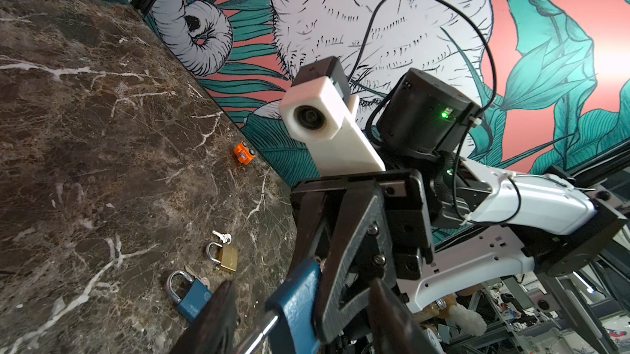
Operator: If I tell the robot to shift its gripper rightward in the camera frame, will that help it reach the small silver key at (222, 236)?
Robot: no
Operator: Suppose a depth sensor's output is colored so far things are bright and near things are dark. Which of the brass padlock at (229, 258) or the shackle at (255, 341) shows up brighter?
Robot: the brass padlock
